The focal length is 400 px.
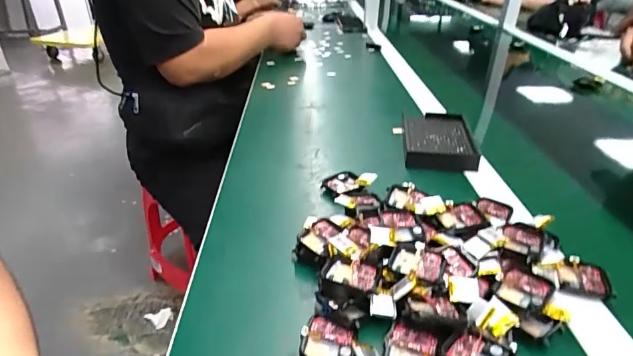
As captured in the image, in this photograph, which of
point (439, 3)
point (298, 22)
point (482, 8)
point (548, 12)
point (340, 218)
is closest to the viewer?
point (340, 218)

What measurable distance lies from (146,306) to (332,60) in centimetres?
91.3

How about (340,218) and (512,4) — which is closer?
(340,218)

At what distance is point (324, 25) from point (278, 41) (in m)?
0.440

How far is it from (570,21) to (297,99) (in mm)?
1002

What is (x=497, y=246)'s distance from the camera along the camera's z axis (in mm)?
350

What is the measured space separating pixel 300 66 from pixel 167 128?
1.083 ft

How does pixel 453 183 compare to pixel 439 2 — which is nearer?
pixel 453 183

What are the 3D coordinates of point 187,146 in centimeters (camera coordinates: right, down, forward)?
(-27.4, -6.7, 85.6)

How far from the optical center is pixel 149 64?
31.93 inches

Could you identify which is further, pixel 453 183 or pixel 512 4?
pixel 512 4

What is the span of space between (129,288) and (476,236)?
4.101ft

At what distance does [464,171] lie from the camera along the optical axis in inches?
20.08

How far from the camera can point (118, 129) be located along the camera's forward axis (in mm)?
2327

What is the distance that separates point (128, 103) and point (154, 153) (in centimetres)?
11.7

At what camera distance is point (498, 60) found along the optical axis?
4.239ft

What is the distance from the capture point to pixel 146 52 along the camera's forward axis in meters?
0.785

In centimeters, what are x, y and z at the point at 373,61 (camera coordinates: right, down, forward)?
(13.8, -28.3, 97.8)

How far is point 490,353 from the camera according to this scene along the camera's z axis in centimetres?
27.1

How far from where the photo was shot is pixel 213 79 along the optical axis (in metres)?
0.841

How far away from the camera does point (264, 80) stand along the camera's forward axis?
83.3 cm

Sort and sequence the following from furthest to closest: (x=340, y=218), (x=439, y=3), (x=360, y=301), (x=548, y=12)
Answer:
1. (x=439, y=3)
2. (x=548, y=12)
3. (x=340, y=218)
4. (x=360, y=301)

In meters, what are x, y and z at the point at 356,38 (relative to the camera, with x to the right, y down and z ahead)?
(0.115, -0.397, 1.152)
